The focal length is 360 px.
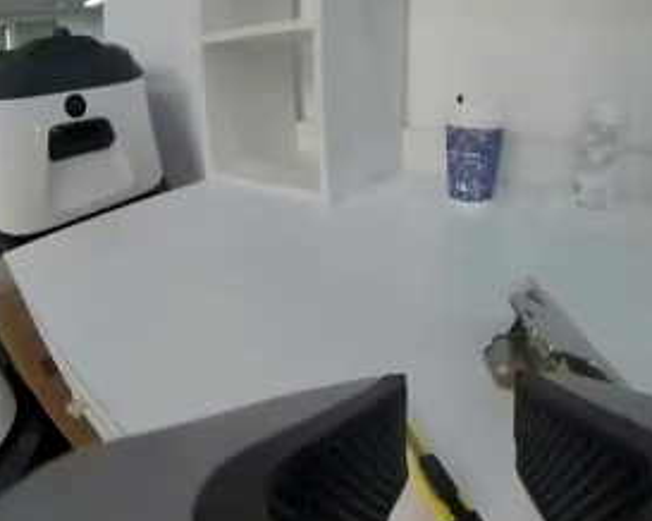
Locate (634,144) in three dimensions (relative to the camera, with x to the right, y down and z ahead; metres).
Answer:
(0.474, -0.176, 0.403)

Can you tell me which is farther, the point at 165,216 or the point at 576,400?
the point at 165,216

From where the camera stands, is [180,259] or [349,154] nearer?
[180,259]

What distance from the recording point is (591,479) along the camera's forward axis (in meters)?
0.060

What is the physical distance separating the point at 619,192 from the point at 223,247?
0.583m

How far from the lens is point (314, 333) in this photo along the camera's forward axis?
285mm

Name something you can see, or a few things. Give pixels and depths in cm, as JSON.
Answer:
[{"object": "knife", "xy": [431, 479], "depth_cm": 15.7}]

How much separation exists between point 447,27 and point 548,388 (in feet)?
2.102

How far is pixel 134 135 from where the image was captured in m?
0.954

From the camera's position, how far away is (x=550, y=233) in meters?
0.362

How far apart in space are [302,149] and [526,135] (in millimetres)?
493

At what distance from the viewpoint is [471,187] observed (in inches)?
17.44

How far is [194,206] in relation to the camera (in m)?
0.576

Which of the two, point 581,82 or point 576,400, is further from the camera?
point 581,82

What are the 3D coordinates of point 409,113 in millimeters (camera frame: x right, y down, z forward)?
(148, -282, 643)

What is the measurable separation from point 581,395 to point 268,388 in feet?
0.668

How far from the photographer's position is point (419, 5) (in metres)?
0.539

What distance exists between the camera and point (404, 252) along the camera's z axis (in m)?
0.378
